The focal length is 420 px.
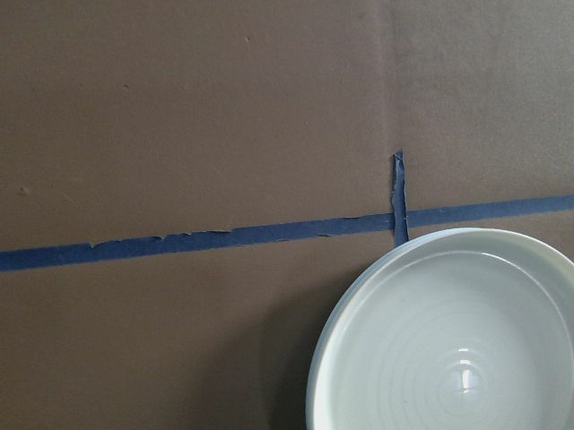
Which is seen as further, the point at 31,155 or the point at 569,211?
the point at 569,211

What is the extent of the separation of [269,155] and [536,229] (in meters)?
0.184

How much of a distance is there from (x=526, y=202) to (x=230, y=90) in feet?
0.669

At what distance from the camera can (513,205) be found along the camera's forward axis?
0.277m

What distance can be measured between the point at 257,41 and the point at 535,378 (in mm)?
270

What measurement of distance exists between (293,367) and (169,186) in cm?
12.6

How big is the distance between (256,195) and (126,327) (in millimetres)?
102

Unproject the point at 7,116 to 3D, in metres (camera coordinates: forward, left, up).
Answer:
(0.220, 0.146, 0.056)

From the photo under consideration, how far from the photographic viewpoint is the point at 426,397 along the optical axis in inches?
10.01

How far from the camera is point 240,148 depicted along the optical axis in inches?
9.54

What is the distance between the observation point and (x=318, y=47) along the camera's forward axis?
253 millimetres

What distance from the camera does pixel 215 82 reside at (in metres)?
0.241

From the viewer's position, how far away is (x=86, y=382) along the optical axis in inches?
8.93

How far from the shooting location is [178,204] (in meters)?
0.236

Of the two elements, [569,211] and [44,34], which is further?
[569,211]

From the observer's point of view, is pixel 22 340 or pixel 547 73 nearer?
pixel 22 340

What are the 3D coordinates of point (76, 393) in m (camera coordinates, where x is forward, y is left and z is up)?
(0.226, 0.113, -0.092)

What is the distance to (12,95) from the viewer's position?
8.69 inches

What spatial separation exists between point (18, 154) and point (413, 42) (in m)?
0.238

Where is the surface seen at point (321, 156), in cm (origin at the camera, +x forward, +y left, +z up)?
(25.1, -2.1, 4.0)

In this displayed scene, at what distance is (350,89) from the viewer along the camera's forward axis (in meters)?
0.255
